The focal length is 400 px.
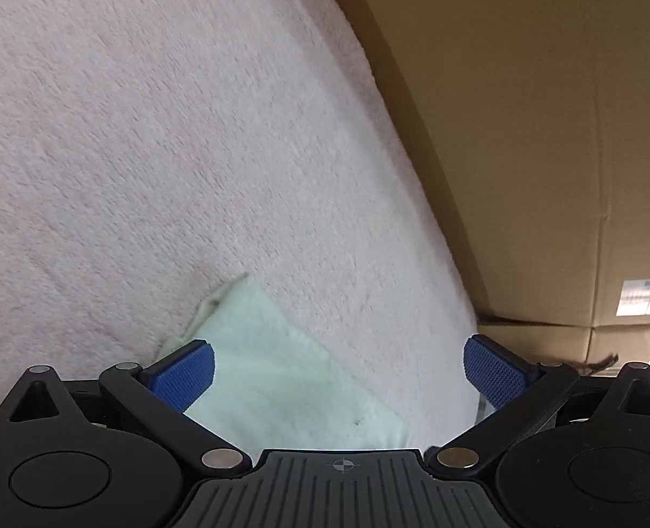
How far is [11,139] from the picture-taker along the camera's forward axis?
9.6cm

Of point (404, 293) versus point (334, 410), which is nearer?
point (334, 410)

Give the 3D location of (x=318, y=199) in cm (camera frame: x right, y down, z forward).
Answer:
(-0.4, -3.8, 23.5)

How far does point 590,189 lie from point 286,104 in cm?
25.1

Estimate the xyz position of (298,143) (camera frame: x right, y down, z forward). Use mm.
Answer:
(-15, -68, 219)

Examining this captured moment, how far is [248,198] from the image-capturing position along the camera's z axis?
0.618ft

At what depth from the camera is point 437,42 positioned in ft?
0.765

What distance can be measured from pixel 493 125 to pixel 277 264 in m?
0.196

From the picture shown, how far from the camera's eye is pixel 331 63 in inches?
9.64

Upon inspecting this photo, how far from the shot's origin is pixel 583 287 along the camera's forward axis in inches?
14.93

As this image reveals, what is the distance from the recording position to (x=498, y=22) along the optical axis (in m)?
0.202

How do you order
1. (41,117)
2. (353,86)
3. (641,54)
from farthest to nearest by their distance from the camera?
1. (353,86)
2. (641,54)
3. (41,117)

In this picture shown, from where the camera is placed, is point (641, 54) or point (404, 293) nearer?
point (641, 54)

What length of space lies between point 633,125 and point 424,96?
16.2cm

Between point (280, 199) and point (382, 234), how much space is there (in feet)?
0.373

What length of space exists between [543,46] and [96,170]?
25.7 cm

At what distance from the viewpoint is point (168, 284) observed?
0.151 m

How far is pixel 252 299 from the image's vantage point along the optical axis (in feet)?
0.579

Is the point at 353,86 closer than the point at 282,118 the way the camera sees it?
No

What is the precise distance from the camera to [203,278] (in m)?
0.166

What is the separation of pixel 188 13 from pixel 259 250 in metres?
0.121

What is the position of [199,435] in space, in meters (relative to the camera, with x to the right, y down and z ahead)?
(-0.025, 0.034, 0.071)

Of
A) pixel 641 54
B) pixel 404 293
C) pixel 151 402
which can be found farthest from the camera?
pixel 404 293
